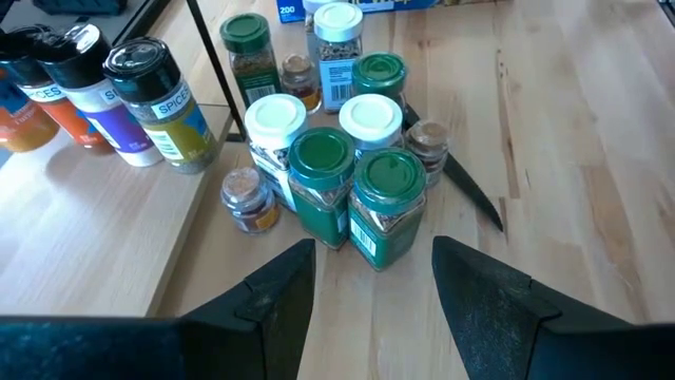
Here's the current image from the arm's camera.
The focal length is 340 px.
Prompt: If one arm comes in from the left edge of the photo and another from the right, which arm is farther from the black-capped spice jar at pixel <141, 70>, right or left?
Response: right

Prompt: Suppose this photo were printed on window glass so it reads correctly from indoors. Seen from indoors, is the white-capped jar at pixel <371, 114> to the left or right of the black-capped spice jar at pixel <141, 70>?
Response: right

